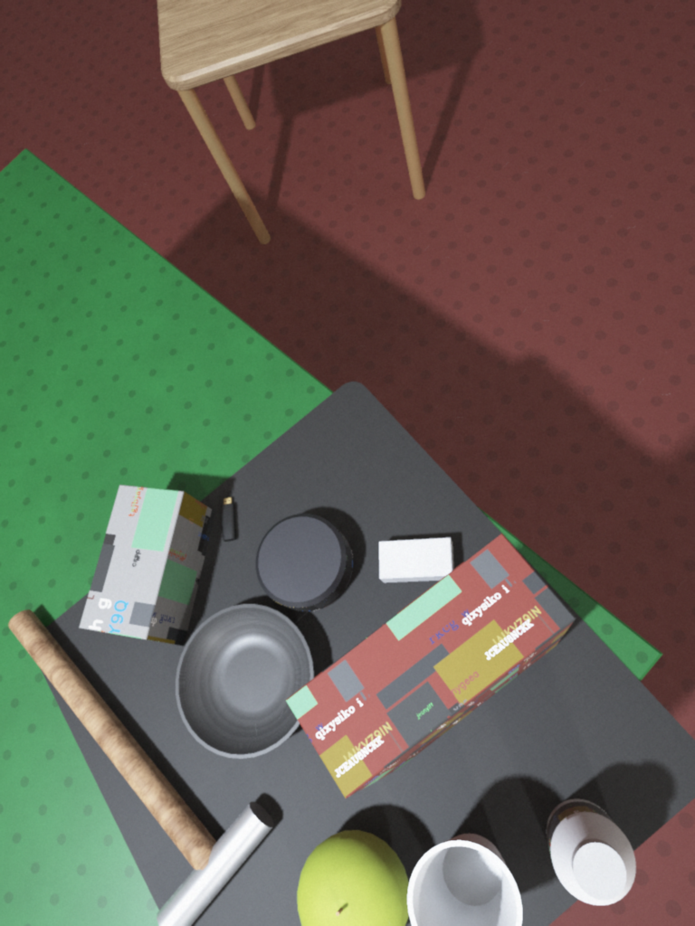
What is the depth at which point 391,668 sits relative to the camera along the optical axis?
38.1cm

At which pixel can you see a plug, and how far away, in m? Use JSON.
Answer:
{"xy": [228, 520], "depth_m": 0.643}

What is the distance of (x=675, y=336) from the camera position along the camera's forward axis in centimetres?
126.8

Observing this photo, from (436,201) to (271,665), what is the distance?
1.236 metres

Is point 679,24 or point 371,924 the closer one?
point 371,924

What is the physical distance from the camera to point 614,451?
122.1 cm

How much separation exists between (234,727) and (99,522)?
0.259 metres

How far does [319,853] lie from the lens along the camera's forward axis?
48.0 centimetres

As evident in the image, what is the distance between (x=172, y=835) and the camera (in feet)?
1.774

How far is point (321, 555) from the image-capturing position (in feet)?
1.904

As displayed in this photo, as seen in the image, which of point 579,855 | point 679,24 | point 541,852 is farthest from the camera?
point 679,24

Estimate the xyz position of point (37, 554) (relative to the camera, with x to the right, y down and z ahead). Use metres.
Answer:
(-0.326, 0.097, 0.691)

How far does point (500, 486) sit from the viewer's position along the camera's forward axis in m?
1.248

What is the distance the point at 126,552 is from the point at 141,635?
76 mm

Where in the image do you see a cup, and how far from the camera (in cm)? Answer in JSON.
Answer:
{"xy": [463, 886], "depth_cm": 49.8}

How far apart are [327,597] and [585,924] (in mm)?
809

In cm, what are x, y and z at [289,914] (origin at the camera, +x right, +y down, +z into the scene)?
(-4.6, 35.9, 52.3)

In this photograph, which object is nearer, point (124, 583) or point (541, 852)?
point (541, 852)

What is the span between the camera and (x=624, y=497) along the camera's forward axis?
1.188 meters
